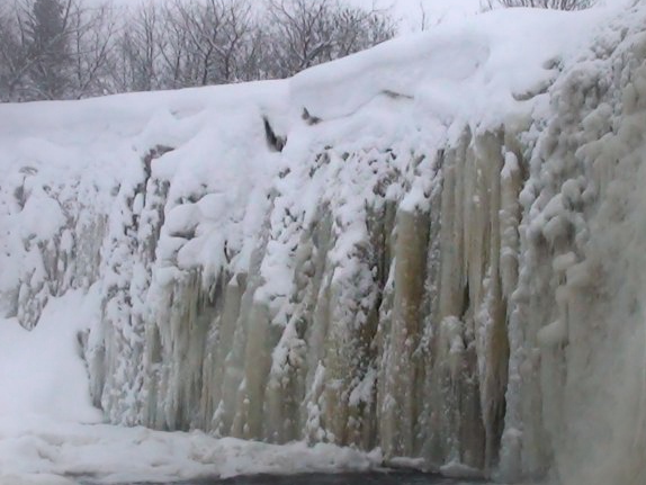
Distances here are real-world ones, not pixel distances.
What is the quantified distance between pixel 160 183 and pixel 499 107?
4088 millimetres

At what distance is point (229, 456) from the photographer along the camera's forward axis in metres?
7.56

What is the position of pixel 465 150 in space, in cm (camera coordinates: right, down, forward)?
(108, -70, 707)

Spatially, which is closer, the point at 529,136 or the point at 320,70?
the point at 529,136

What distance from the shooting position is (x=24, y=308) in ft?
34.4

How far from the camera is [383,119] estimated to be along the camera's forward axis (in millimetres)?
8099

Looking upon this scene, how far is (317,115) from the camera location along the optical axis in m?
8.81

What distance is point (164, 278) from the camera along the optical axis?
906cm

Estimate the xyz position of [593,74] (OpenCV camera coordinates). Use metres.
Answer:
(1.75, -1.08, 6.02)

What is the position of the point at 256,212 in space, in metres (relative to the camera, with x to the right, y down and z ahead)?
(-0.62, -0.28, 8.83)

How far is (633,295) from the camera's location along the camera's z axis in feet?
17.6

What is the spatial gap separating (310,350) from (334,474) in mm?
1354

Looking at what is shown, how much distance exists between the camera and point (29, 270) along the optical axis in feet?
34.7

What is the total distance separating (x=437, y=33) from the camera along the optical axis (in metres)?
7.79

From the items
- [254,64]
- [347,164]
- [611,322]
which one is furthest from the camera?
[254,64]

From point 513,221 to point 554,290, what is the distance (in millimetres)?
673

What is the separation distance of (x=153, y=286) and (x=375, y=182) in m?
2.58

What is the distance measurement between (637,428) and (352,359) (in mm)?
3148

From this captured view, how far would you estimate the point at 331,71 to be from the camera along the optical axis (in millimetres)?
8701

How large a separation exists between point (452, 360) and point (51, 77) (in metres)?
15.4

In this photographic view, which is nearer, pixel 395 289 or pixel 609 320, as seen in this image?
pixel 609 320

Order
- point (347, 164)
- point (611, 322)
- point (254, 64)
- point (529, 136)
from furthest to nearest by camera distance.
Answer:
1. point (254, 64)
2. point (347, 164)
3. point (529, 136)
4. point (611, 322)

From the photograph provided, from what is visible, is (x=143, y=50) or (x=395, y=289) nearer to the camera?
(x=395, y=289)
